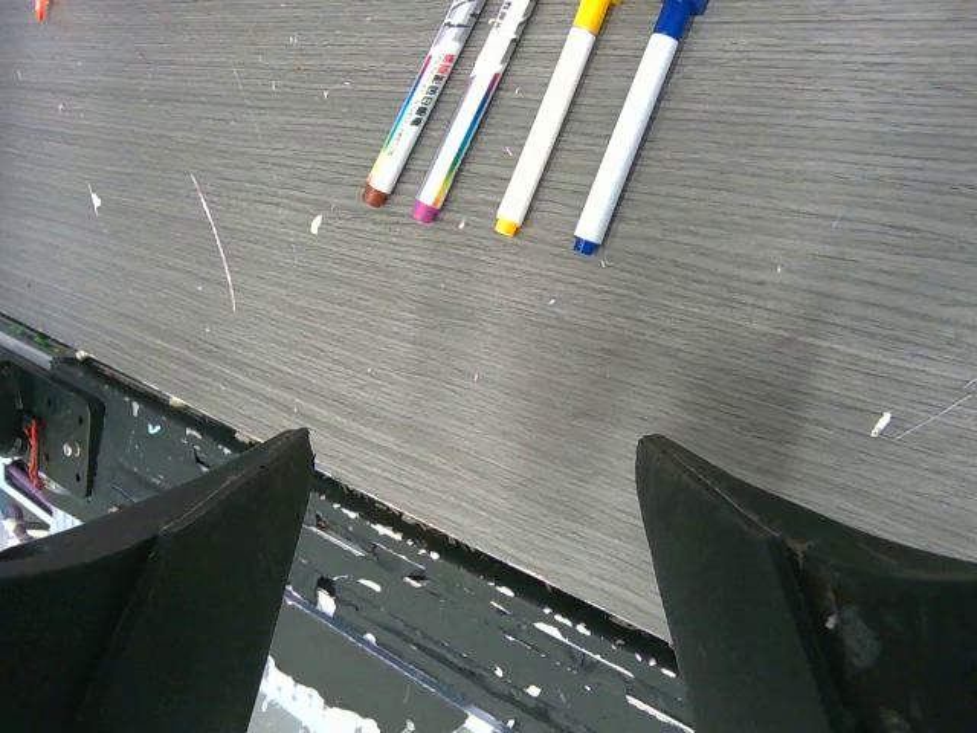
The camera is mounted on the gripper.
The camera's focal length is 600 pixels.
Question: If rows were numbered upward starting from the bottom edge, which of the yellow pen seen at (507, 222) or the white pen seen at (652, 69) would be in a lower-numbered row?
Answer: the yellow pen

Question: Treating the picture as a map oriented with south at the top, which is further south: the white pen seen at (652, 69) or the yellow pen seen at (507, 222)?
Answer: the white pen

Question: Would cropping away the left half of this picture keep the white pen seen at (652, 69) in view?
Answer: yes

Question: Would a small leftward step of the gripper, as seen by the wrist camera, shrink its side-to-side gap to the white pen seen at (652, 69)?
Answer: no

